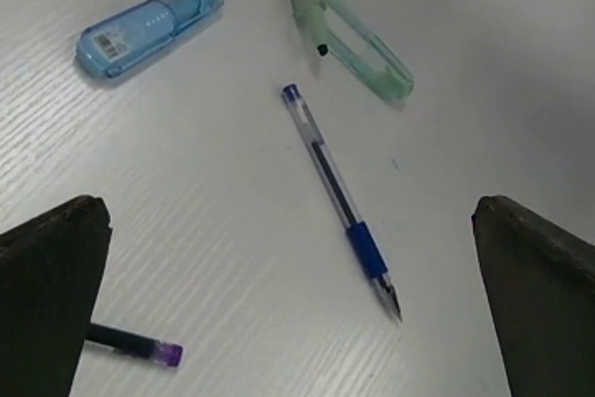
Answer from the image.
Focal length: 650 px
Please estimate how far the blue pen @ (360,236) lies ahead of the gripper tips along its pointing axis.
9.0cm
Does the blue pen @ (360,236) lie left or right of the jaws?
right
